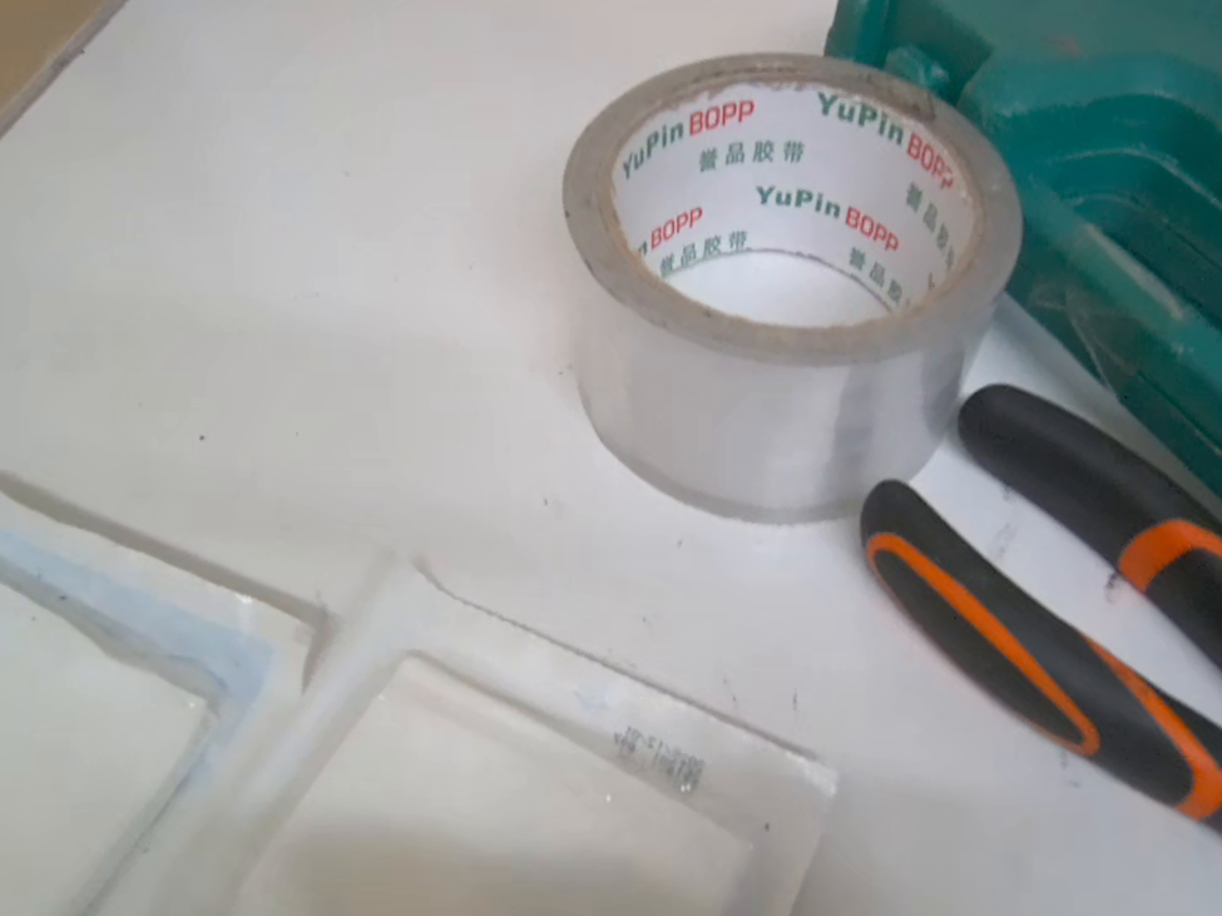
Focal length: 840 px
I'm curious how wide the tape roll at 767,392 is.
A. 26.4 cm
B. 47.5 cm
C. 14.7 cm
D. 8.1 cm
D. 8.1 cm

